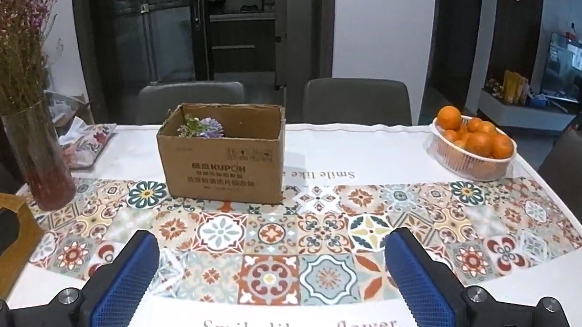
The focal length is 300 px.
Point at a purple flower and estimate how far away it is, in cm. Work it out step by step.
Position in the image: (207, 124)
Opposite edges: (179, 127), (222, 128)
Size in the image = √((222 - 179)² + (128 - 127)²) = 43 px
True size ≈ 9.3 cm
Depth = focal length · true size / size in the image = 300 · 9.3 / 43 = 64.9 cm
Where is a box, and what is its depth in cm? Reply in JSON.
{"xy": [223, 161], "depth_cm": 54.4}
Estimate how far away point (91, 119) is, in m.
1.816
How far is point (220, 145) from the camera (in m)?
0.527
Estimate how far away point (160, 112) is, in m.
0.925
